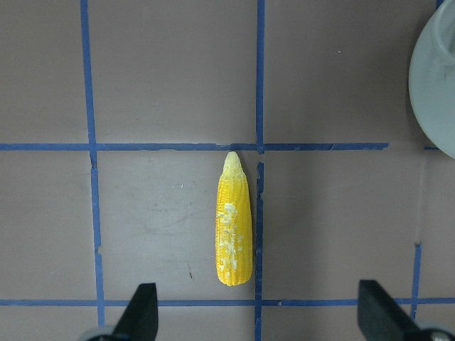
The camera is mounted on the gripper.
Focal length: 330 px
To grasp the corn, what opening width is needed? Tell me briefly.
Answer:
I'd put it at 1.9 inches.
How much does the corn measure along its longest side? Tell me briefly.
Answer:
Around 7.2 inches, longest side.
